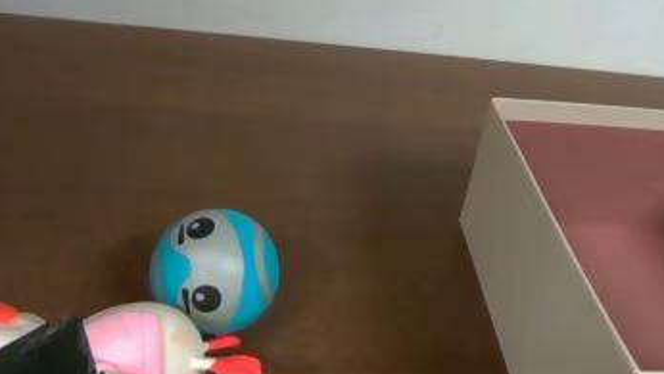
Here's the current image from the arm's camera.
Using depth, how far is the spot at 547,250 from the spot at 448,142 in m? 0.218 meters.
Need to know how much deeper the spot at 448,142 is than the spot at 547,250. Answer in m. 0.208 meters.
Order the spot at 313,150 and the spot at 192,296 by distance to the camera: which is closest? The spot at 192,296.
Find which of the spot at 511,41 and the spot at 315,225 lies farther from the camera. The spot at 511,41.
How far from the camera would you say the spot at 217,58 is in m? 0.566 meters.
